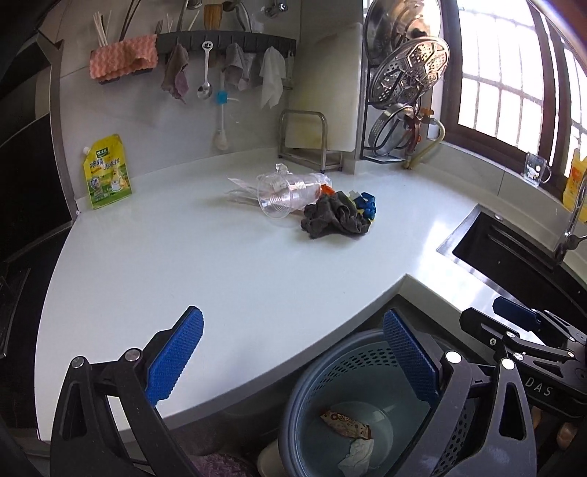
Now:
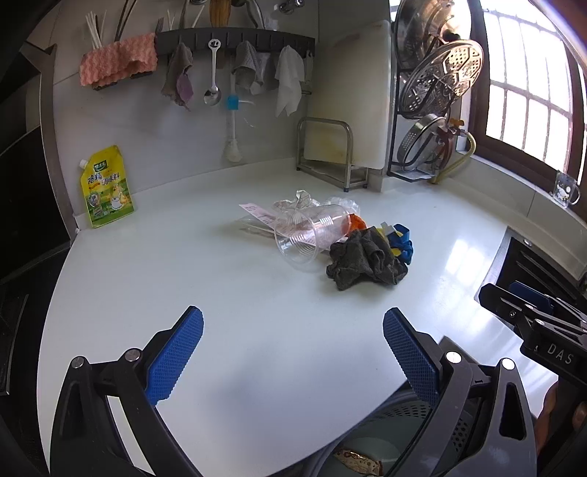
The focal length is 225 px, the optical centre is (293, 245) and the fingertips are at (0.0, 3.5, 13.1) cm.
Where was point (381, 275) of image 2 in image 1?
[346, 224]
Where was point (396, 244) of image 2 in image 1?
[361, 205]
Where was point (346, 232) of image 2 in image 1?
[318, 197]
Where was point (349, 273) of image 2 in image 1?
[319, 223]
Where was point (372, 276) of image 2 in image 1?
[339, 226]
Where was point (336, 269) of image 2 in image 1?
[308, 221]
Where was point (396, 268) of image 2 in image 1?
[359, 220]
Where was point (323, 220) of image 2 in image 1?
[297, 184]
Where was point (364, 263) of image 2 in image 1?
[330, 214]
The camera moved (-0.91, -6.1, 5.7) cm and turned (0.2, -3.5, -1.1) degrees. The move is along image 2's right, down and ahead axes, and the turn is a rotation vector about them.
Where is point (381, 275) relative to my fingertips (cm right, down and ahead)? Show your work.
In image 1: (346, 224)
Lens distortion: small
With the camera's turn undone = (346, 224) rotated by (-0.2, 3.5, 1.1) degrees = (361, 226)
Parallax in y = 226 - 275 = -49 px
Pixels from centre = 226 - 245 = -19 px
Depth = (focal length × move down - pixels from centre × move ahead) / parallax = (225 × (-6.1) - (-19) × 5.7) / (-49) = (-1372.5 - (-108.3)) / (-49) = -1264.2 / (-49) = 25.8 cm
Right of the camera ≈ 10.7 cm
Down from the camera ≈ 3.5 cm
From the fingertips = (right, down, depth) - fingertips = (10.7, 3.5, 25.8) - (0.0, 3.5, 13.1) = (10.7, 0.0, 12.7) cm
Is that point where the fingertips would close? no
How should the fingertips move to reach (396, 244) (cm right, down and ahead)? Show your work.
In image 1: (361, 205)
Lens distortion: small
With the camera's turn undone = (361, 205) rotated by (-0.2, 3.5, 1.1) degrees = (377, 206)
Parallax in y = 206 - 244 = -38 px
Pixels from centre = 206 - 245 = -39 px
Depth = (focal length × move down - pixels from centre × move ahead) / parallax = (225 × (-6.1) - (-39) × 5.7) / (-38) = (-1372.5 - (-222.3)) / (-38) = -1150.2 / (-38) = 30.3 cm
Right of the camera ≈ 14.9 cm
Down from the camera ≈ -0.2 cm
From the fingertips = (right, down, depth) - fingertips = (14.9, -0.2, 30.3) - (0.0, 3.5, 13.1) = (14.9, -3.7, 17.2) cm
Is that point where the fingertips would close? no
